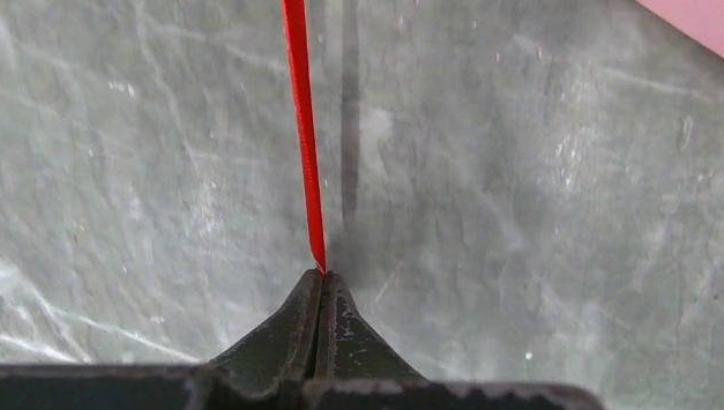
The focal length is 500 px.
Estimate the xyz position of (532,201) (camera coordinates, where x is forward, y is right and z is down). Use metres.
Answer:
(0.141, 0.048, -0.001)

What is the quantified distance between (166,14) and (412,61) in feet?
0.217

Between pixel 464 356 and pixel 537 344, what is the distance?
0.023m

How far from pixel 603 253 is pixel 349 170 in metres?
0.077

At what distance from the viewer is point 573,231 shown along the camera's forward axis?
143mm

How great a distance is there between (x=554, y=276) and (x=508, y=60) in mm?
64

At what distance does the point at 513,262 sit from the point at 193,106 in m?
0.103

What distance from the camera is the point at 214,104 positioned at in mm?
139

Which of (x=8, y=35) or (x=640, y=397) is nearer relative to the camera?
(x=8, y=35)

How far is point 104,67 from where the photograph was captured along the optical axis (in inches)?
5.42

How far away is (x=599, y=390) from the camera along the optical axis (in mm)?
161

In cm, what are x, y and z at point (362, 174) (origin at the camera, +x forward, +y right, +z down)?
(14.2, 0.0, -0.8)

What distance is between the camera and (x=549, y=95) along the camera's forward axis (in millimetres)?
132

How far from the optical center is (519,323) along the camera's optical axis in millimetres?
155

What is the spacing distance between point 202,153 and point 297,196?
3.0 centimetres

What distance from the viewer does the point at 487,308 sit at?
0.505 feet

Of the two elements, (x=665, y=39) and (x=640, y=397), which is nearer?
(x=665, y=39)

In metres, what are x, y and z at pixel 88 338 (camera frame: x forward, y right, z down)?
(0.170, -0.096, 0.047)

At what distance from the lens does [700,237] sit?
0.141 meters

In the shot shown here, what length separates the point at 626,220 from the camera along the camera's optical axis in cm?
14.1
